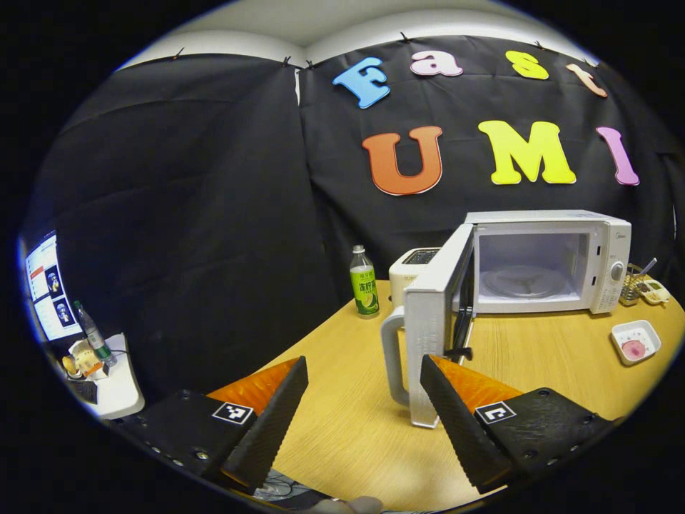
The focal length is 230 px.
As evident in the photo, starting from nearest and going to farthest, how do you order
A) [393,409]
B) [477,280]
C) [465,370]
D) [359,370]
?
[465,370], [393,409], [359,370], [477,280]

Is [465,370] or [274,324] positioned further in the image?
[274,324]

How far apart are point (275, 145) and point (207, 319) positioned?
2.390ft

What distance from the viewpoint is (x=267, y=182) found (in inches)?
29.08

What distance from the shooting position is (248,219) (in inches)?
28.12

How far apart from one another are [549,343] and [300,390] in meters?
0.42

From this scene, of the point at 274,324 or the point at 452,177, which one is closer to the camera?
the point at 452,177

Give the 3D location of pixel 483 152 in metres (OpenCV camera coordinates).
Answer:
(0.452, -0.401, 0.573)

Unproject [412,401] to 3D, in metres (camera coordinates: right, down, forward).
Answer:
(0.068, 0.172, 0.185)

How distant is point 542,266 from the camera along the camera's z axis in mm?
430

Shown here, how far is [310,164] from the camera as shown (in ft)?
2.75

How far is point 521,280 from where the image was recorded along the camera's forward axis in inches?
17.25

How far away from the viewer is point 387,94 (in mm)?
664

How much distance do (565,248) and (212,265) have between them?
1000 millimetres

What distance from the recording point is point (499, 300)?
1.326 feet

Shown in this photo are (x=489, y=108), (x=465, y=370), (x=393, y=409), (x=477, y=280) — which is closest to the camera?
(x=465, y=370)

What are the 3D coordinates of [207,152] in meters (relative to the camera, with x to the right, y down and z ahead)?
(-0.466, -0.393, 0.590)

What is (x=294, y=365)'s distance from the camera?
124 mm

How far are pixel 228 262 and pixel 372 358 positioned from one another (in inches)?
21.93

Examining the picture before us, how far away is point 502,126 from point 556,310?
26.77 inches

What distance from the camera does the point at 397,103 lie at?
0.66 m

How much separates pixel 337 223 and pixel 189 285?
0.59 metres

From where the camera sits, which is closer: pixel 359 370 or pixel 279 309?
pixel 359 370
